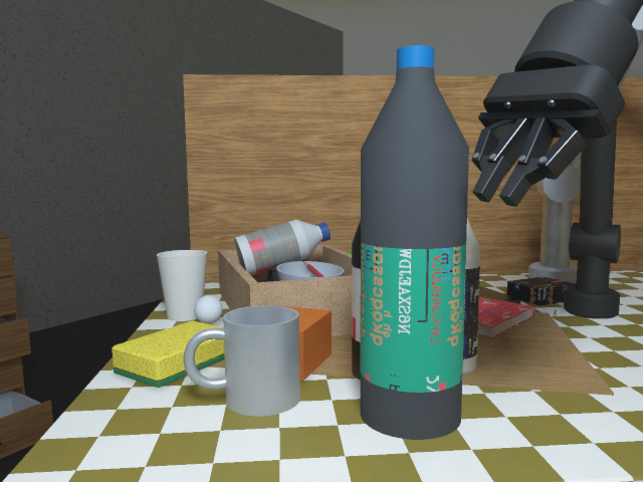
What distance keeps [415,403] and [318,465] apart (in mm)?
90

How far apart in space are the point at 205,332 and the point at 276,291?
0.589 ft

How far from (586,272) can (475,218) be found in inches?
21.03

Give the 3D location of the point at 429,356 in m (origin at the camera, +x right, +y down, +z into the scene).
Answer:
(0.085, 0.091, 0.413)

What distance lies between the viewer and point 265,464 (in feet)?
1.275

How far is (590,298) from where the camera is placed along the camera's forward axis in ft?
2.462

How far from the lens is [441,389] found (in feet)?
1.378

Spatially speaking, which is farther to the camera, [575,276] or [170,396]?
[575,276]

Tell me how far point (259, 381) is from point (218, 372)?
0.123m

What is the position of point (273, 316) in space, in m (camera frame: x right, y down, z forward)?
(-0.047, 0.075, 0.520)

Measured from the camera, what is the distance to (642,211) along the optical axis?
4.337 ft

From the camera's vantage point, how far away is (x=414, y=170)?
15.49 inches

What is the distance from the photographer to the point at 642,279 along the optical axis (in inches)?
39.92

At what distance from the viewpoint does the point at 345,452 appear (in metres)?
0.404

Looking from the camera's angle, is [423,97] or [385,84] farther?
[385,84]

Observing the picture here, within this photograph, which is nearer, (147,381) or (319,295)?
(147,381)

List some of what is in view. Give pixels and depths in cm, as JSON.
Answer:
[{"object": "sponge", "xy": [165, 354], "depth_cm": 52.8}, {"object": "cup", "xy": [182, 281], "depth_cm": 74.5}, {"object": "bottle", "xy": [413, 258], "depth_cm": 40.2}]

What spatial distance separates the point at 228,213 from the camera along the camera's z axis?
123.8cm
